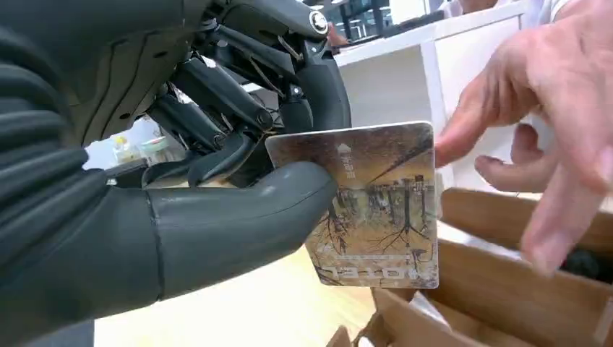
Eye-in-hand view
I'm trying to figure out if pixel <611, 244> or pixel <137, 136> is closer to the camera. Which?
pixel <611, 244>
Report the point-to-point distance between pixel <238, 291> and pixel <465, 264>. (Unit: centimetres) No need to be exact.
31
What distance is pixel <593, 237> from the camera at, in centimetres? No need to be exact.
15
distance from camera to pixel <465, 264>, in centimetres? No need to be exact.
18
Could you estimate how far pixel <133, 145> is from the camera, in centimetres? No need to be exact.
127
